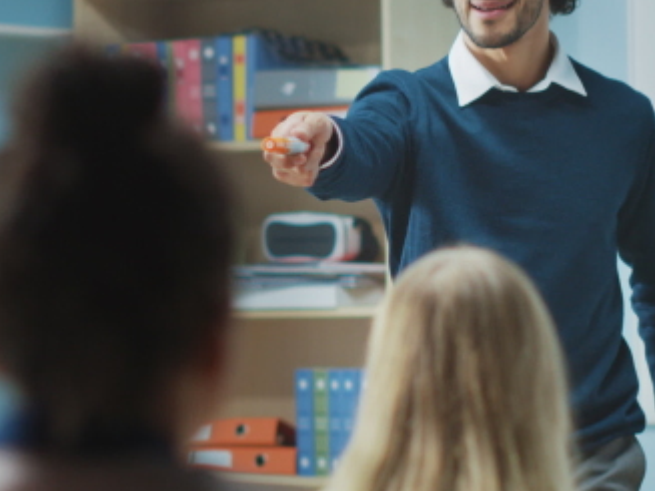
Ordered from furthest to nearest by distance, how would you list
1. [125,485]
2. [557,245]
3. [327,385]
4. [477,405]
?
[327,385] → [557,245] → [477,405] → [125,485]

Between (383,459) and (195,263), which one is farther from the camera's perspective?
(383,459)

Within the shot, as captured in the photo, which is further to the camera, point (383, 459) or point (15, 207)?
point (383, 459)

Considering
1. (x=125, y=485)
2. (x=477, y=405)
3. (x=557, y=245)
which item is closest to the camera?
(x=125, y=485)

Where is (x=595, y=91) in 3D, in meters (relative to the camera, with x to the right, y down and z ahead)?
(0.45, -0.26, 2.87)

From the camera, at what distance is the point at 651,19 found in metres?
4.10

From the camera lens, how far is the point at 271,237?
4292 millimetres

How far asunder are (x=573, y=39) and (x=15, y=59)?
1508mm

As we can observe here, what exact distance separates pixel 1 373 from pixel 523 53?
6.92ft

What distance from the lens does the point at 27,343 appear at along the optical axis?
830 mm

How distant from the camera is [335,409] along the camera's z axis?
167 inches

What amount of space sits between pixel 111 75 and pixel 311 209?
3721 mm

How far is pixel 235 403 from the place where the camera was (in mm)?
4754

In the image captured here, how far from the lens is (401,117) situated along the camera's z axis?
2.79 m

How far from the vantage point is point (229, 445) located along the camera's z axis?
4.41 meters

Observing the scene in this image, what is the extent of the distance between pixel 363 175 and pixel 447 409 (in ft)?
4.21

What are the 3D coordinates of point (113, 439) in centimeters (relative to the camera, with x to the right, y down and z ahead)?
(-11, 10, 83)

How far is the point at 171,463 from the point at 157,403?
3 cm

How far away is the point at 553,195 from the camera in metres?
2.74

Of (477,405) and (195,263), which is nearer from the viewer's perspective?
(195,263)

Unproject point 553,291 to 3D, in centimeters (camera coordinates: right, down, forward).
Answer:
(36, 7, 268)

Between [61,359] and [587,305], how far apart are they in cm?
193

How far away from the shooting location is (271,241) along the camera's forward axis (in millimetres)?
4296
